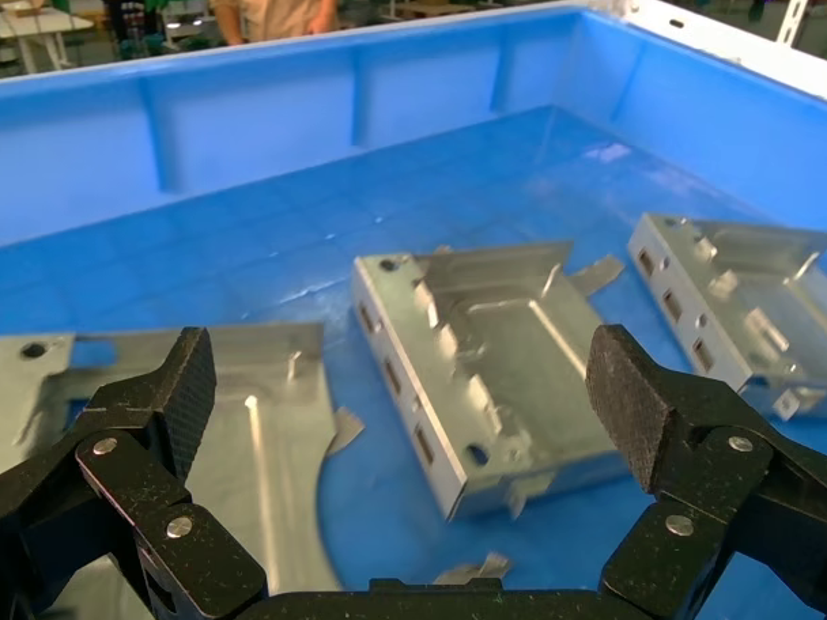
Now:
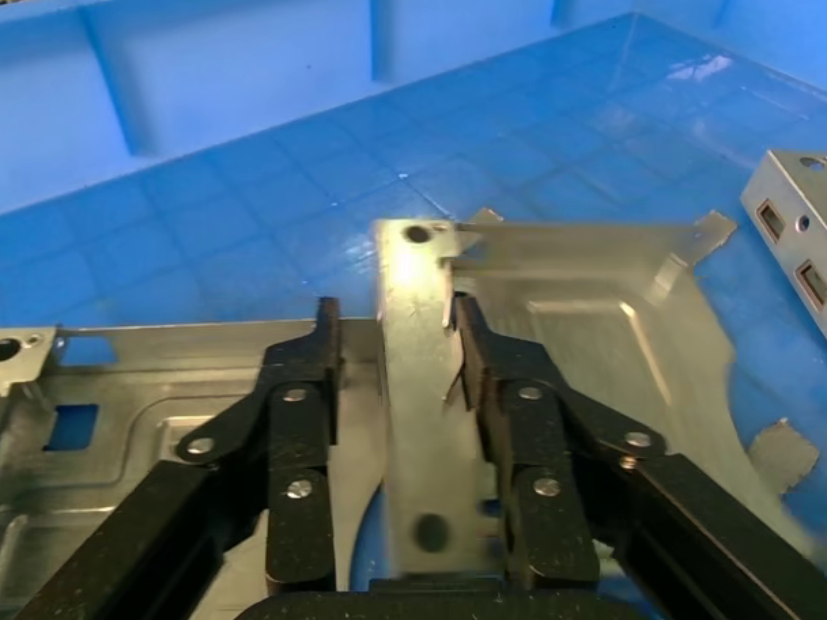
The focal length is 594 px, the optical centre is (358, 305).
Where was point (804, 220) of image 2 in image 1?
[666, 262]
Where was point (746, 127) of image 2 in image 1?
[634, 196]
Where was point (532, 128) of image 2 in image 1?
[476, 189]
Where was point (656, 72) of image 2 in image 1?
[570, 152]
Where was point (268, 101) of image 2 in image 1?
[270, 156]
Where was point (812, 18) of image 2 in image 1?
[680, 120]
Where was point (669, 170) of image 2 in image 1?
[578, 225]
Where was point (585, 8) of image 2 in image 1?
[517, 99]
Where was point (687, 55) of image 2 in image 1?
[594, 140]
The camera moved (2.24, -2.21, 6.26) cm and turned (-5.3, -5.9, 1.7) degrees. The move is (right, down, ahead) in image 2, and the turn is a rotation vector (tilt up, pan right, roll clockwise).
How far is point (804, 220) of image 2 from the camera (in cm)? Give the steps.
In image 1: (666, 262)
Lens distortion: small
Corrected for the turn = (666, 262) rotated by (5.3, 5.9, -1.7) degrees = (750, 191)
Shift in x = 750 - 804 = -54 px
Pixels from centre = 750 - 358 = 392 px
Depth = (focal length × move right - pixels from centre × move ahead) / shift = (594 × 2.24 - 392 × 6.26) / (-54) = (1330.56 - 2453.92) / (-54) = -1123.36 / (-54) = 20.8 cm
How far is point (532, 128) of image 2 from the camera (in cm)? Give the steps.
In image 1: (476, 189)
Lens distortion: small
Corrected for the turn = (476, 189) rotated by (5.3, 5.9, -1.7) degrees = (540, 122)
Shift in x = 540 - 532 = 8 px, too small to triangulate
Depth ≈ 28.0 cm
